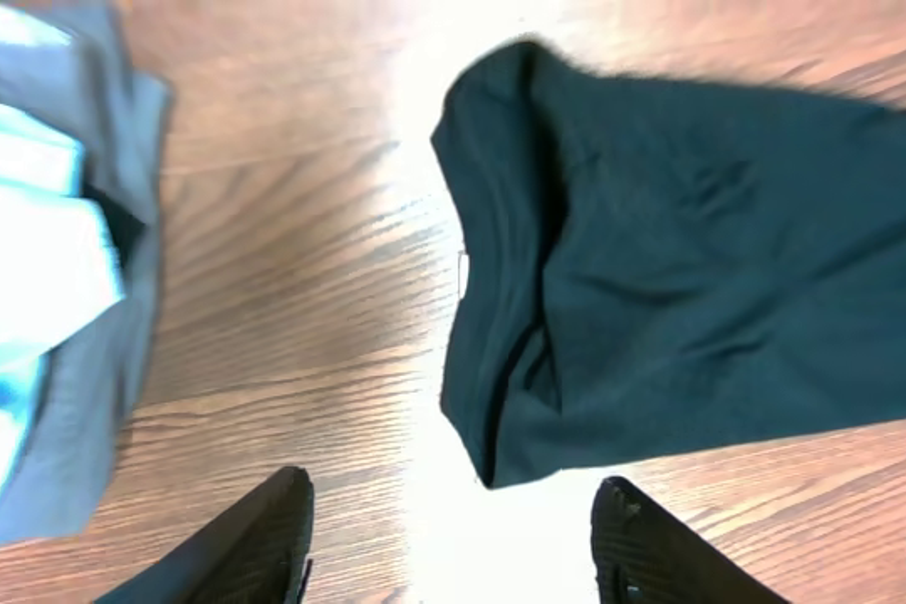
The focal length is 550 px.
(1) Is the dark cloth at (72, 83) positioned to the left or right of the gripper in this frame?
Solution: left
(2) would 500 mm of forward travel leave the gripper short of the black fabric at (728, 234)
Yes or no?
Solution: no
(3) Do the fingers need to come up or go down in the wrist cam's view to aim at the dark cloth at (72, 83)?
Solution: Nudge it up.
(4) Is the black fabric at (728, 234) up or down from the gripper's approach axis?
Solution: Shift down.
